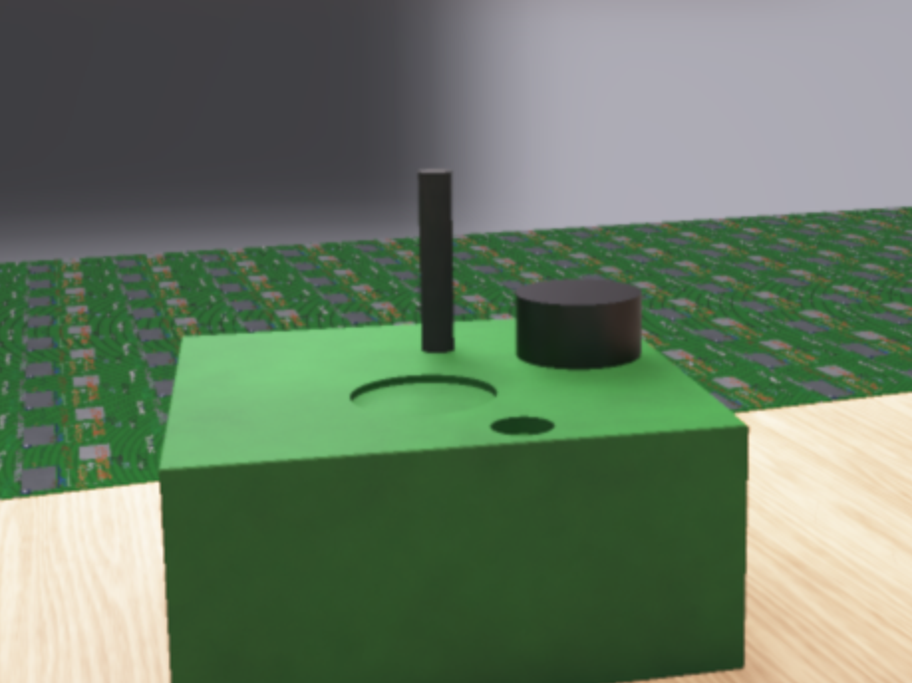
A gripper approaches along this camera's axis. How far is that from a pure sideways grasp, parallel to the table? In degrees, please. 14
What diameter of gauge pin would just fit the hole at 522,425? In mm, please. 20
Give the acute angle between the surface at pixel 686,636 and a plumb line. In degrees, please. 0
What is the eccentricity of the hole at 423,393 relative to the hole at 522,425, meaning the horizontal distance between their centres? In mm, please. 48
